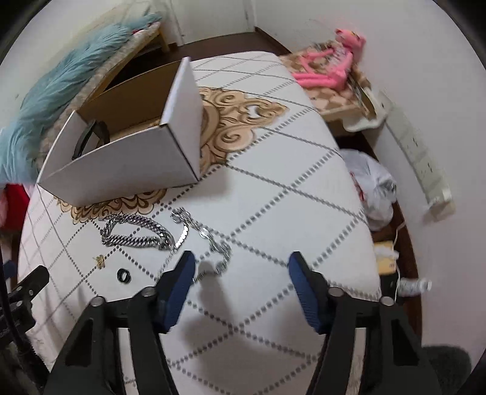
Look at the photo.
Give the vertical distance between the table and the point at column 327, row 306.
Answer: approximately 5.6 cm
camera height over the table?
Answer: approximately 13.7 cm
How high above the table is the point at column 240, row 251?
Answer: approximately 0.0 cm
